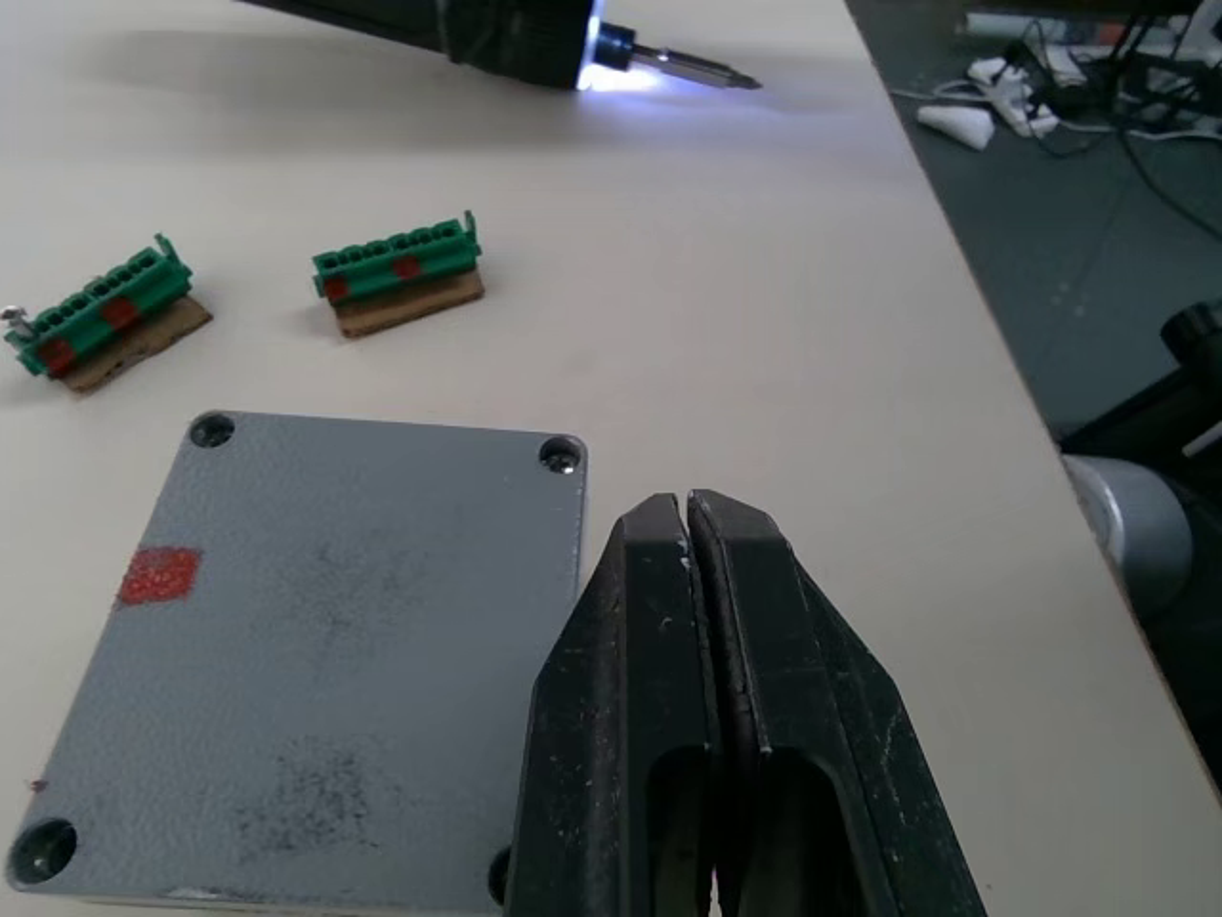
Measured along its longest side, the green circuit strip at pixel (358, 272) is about 45 millimetres.
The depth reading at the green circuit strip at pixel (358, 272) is 202 millimetres.
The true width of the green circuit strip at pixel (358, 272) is 14 millimetres.
